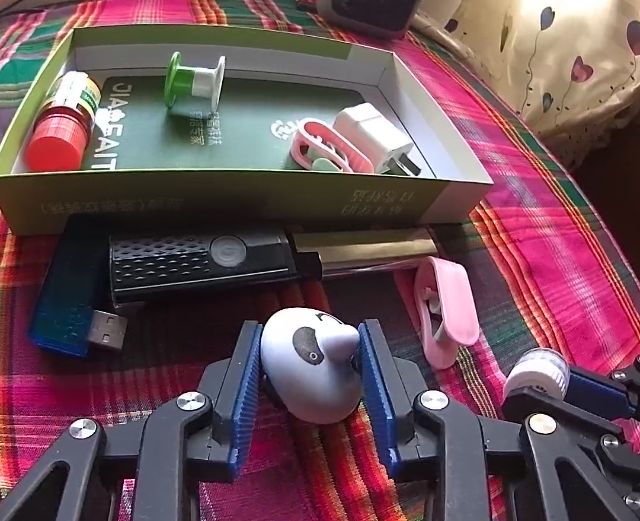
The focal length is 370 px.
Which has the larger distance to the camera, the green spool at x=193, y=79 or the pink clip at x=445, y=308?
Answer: green spool
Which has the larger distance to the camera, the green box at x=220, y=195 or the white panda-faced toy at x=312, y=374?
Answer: green box
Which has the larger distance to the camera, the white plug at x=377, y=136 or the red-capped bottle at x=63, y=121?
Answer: white plug
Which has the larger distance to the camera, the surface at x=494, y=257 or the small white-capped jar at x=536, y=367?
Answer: surface at x=494, y=257
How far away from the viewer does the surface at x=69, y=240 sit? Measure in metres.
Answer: 0.113
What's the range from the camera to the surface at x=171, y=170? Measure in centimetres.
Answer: 11.8
